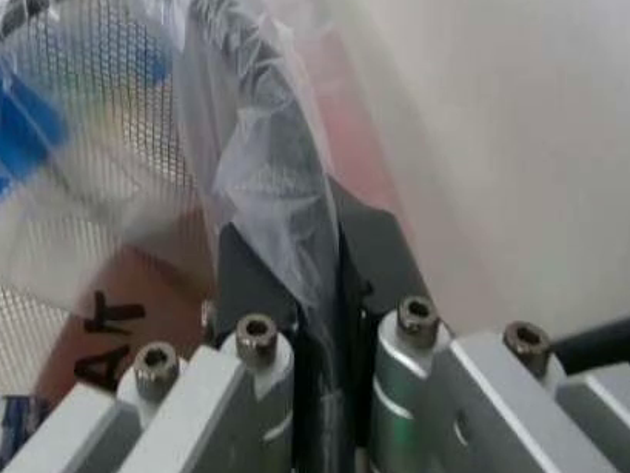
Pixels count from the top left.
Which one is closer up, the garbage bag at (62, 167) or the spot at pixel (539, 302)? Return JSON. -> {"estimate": "garbage bag at (62, 167)"}
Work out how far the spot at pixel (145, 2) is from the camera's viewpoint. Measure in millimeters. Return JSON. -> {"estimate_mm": 128}
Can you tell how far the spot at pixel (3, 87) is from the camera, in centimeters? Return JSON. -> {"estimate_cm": 16.1}
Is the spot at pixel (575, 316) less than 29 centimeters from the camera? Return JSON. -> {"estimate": false}
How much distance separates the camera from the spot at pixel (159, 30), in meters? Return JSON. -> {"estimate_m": 0.131}
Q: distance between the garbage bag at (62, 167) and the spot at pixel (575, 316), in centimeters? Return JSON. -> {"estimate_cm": 39.7}
